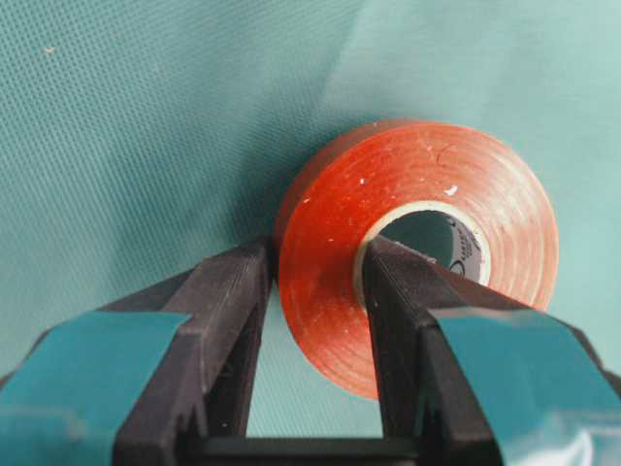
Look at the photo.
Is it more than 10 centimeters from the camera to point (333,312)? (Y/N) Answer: Y
